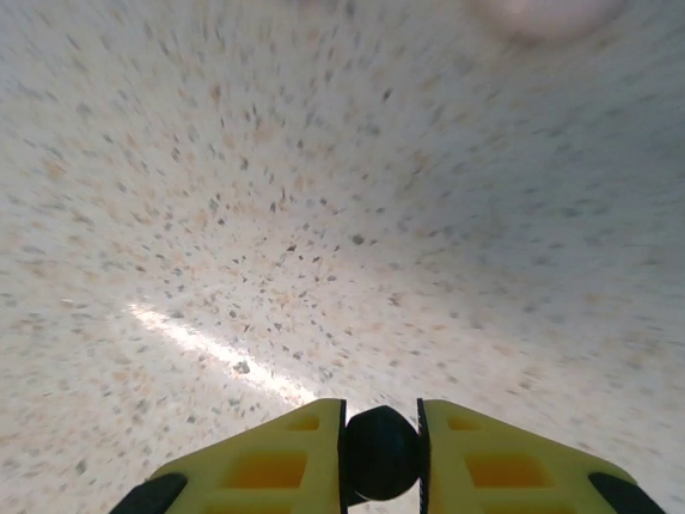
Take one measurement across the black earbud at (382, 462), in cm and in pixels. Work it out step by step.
Real size ≈ 1.7 cm
Edges: (378, 407), (385, 500)
Size in the image = √((385 − 378)² + (500 − 407)²) = 93 px
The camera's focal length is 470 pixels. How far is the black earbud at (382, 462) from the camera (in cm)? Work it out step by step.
Distance = focal length × real size / size in the image = 470 × 1.7 / 93 = 8.6 cm
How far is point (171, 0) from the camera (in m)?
0.153
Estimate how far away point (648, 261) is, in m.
0.154
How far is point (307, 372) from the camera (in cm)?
16.6
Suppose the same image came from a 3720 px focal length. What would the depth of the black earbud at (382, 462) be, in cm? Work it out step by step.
Distance = focal length × real size / size in the image = 3720 × 1.7 / 93 = 68.0 cm
